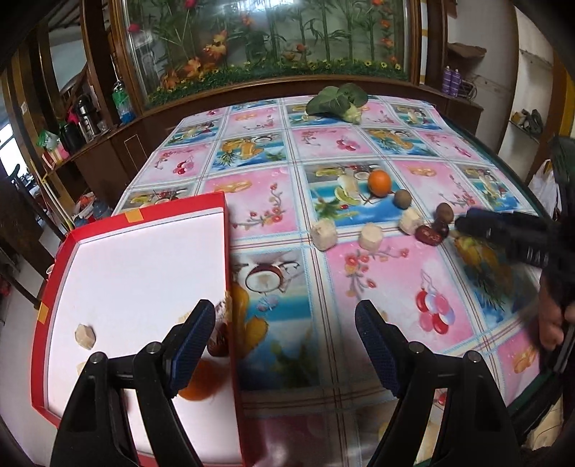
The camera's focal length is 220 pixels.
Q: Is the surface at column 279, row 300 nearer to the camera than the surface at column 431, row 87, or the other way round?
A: The surface at column 279, row 300 sits closer.
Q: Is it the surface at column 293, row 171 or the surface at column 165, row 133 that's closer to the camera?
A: Closer: the surface at column 293, row 171
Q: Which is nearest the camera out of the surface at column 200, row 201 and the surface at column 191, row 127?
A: I'd say the surface at column 200, row 201.
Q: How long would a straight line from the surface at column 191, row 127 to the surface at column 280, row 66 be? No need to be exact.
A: Just about 92 cm.
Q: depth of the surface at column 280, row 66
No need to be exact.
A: The depth is 99 cm.
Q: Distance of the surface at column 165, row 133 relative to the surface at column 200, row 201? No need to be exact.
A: My estimate is 129 cm.
